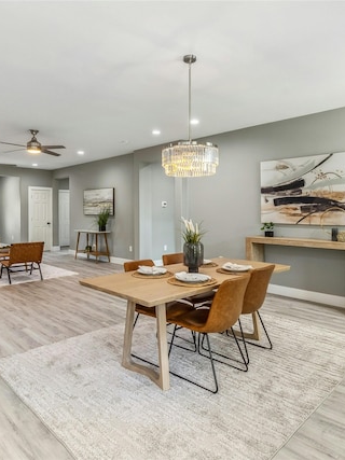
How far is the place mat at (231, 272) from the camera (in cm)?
295.7
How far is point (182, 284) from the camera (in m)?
2.446
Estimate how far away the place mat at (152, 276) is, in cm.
277.3
